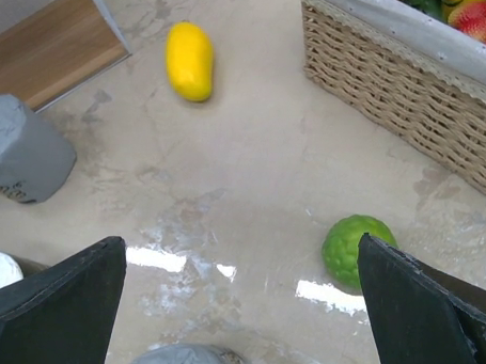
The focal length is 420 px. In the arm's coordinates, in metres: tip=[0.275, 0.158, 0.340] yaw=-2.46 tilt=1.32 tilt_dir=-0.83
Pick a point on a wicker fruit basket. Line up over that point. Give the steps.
Wicker fruit basket: pixel (477, 111)
Spot straight below the gripper: (310, 339)
Error right in the image ~ 0.169 m
Error up in the image ~ 0.176 m
Image right, in the arm's axes = (cos(yaw), sin(yaw)) = (cos(-2.46), sin(-2.46)) = (-0.777, -0.630)
Image up, in the arm's axes = (-sin(yaw), cos(yaw)) = (0.630, -0.777)
Move = error right * image right + error up * image up = 0.169 * (-0.777, -0.630) + 0.176 * (0.630, -0.777) = (-0.020, -0.243) m
Target = tip + move = (0.275, 0.158) + (-0.020, -0.243) = (0.255, -0.085) m
Length of the move = sqrt((-0.020)**2 + (-0.243)**2) = 0.244 m
Already lined up (within 0.02 m)? 0.244 >= 0.02, so no
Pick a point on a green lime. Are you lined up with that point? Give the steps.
Green lime: pixel (340, 246)
Spot straight below the gripper: (310, 339)
Error right in the image ~ 0.038 m
Error up in the image ~ 0.079 m
Image right, in the arm's axes = (cos(yaw), sin(yaw)) = (cos(-2.46), sin(-2.46)) = (-0.777, -0.630)
Image up, in the arm's axes = (-sin(yaw), cos(yaw)) = (0.630, -0.777)
Move = error right * image right + error up * image up = 0.038 * (-0.777, -0.630) + 0.079 * (0.630, -0.777) = (0.020, -0.085) m
Target = tip + move = (0.275, 0.158) + (0.020, -0.085) = (0.295, 0.073) m
Length of the move = sqrt(0.020**2 + (-0.085)**2) = 0.087 m
Lined up (within 0.02 m)? 0.087 >= 0.02, so no
